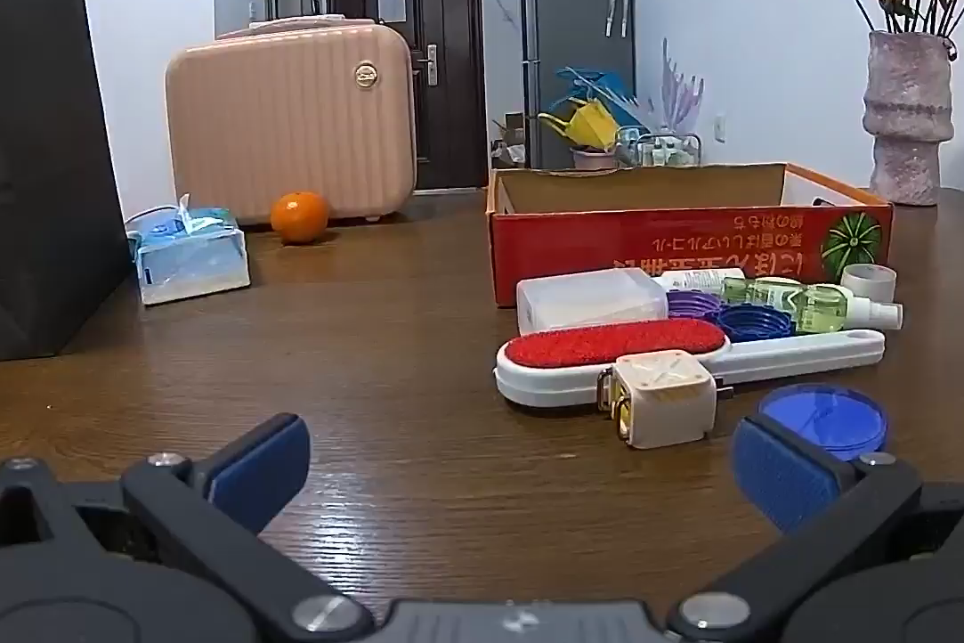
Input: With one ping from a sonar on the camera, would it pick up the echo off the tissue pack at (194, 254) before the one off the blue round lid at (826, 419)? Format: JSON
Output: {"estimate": "no"}
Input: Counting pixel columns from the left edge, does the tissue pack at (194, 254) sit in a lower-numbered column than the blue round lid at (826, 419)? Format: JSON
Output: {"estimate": "yes"}
